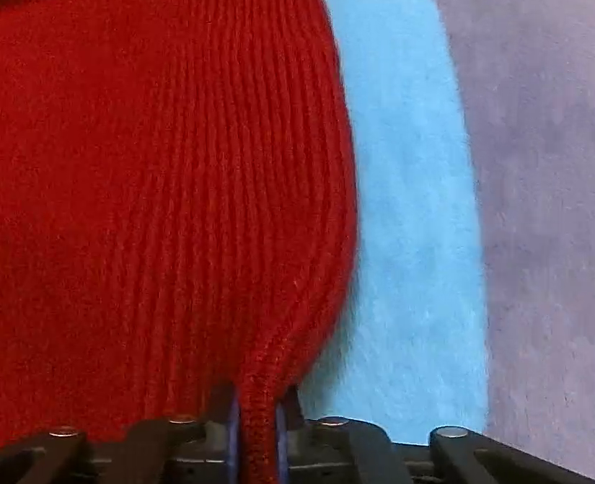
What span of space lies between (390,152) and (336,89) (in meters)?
0.039

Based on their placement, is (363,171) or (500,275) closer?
(500,275)

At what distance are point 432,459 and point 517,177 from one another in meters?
0.158

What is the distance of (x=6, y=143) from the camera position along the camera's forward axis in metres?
0.249

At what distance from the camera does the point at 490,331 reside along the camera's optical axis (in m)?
0.184

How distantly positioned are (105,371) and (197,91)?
0.463ft

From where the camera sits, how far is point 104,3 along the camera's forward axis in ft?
0.987

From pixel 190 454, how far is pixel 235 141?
0.520 feet

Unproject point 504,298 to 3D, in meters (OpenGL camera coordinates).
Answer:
(0.077, -0.020, -0.189)

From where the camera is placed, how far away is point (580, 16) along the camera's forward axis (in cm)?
26.7

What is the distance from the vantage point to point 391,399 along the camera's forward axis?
0.578ft

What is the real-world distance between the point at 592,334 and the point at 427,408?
0.070 meters

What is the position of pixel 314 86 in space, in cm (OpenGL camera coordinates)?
(0.8, 7.0, -23.8)

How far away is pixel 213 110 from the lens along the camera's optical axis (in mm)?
239

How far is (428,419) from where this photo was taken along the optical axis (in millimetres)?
171

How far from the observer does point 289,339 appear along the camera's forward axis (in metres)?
0.149

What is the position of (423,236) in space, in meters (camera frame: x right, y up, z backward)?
(0.049, 0.002, -0.205)

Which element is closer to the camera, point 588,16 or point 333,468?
point 333,468

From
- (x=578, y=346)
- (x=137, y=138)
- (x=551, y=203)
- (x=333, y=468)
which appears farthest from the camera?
(x=137, y=138)

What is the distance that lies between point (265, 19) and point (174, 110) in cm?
7.5

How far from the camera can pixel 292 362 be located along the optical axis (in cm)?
14.4

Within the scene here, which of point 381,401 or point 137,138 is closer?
point 381,401

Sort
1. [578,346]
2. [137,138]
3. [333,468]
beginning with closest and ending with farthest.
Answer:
[333,468] < [578,346] < [137,138]
